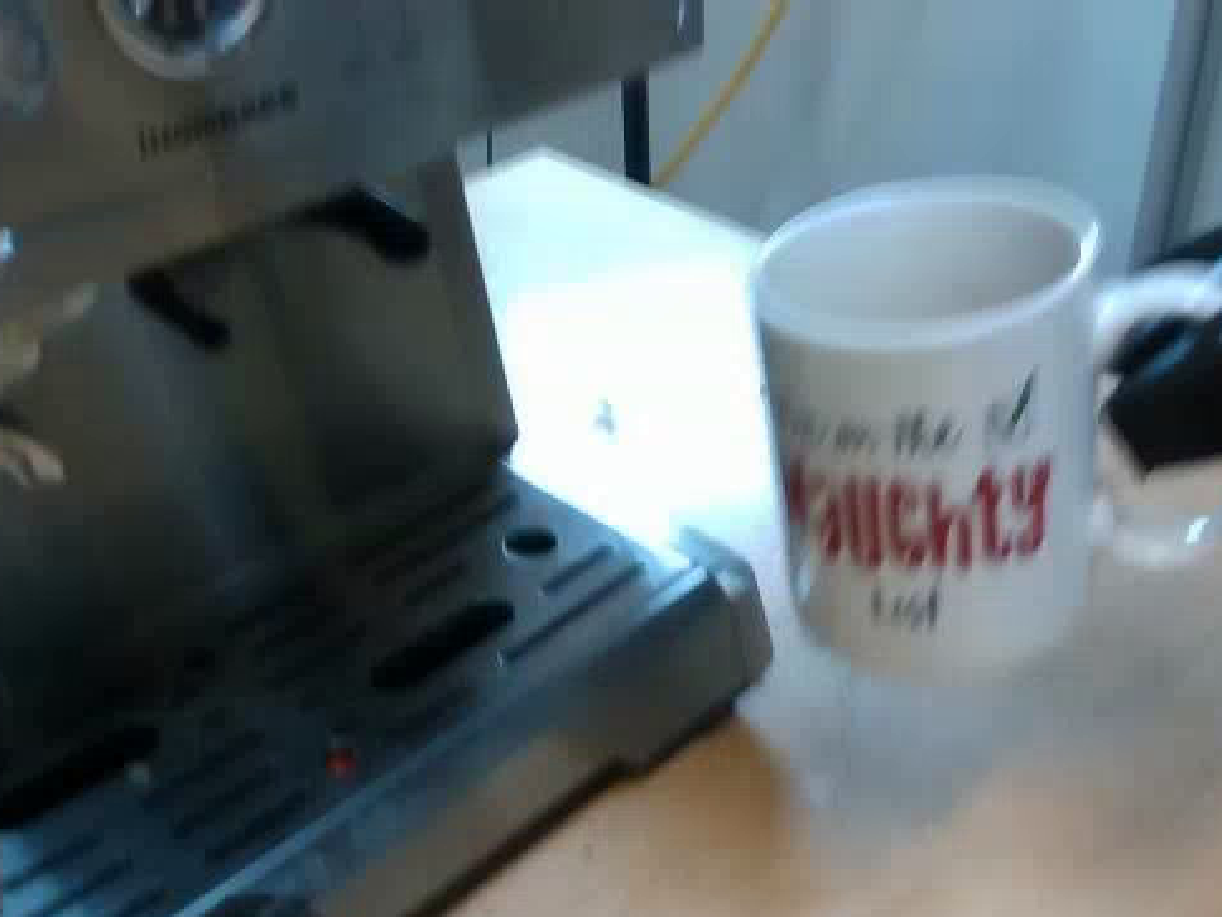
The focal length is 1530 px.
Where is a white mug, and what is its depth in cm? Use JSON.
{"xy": [958, 390], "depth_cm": 33.0}
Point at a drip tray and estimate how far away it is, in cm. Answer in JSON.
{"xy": [362, 721], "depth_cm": 46.3}
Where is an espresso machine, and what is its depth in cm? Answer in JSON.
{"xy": [266, 637], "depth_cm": 49.2}
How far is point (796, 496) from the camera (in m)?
0.372
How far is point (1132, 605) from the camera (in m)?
0.609
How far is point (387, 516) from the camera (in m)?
0.543
